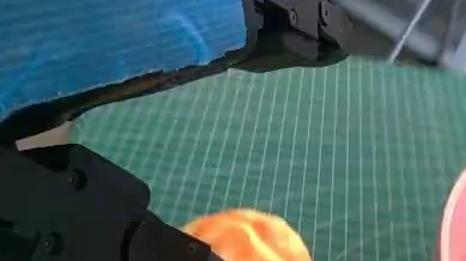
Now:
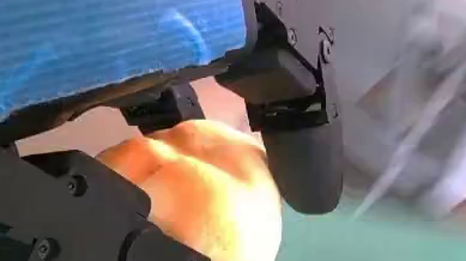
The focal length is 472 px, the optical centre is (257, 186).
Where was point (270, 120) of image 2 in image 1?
moved
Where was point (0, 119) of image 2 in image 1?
on the gripper
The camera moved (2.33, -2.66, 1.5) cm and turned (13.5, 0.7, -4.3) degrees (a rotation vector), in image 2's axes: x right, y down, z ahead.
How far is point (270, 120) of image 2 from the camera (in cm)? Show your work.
In image 1: it moved, so can't triangulate
Depth by eye ≈ 14.4 cm
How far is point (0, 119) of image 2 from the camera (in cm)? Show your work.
In image 1: it moves with the camera, so can't triangulate
Depth by eye ≈ 5.6 cm
